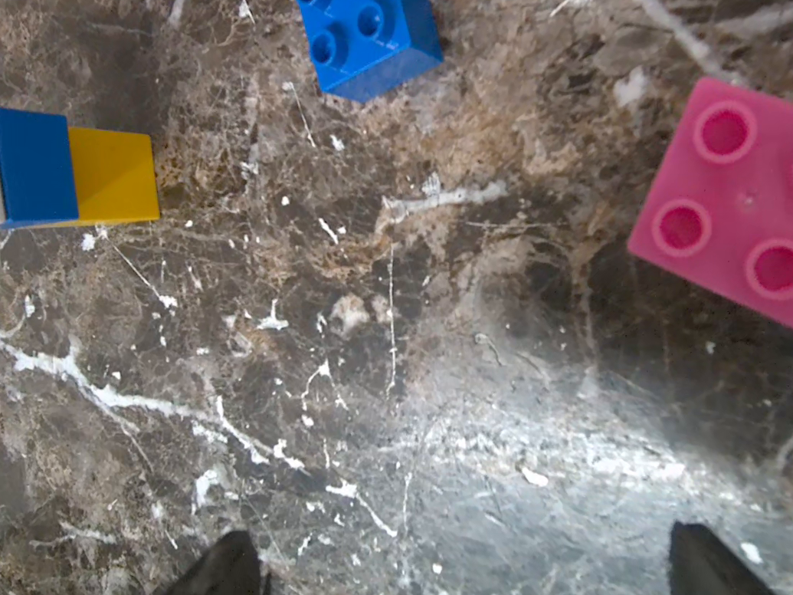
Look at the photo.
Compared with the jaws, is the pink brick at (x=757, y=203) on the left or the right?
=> right
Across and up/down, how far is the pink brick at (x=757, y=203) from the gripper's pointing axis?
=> 0.049 metres right, 0.057 metres up
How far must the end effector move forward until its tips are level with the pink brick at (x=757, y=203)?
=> 0.020 metres
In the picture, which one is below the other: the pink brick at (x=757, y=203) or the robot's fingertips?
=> the robot's fingertips
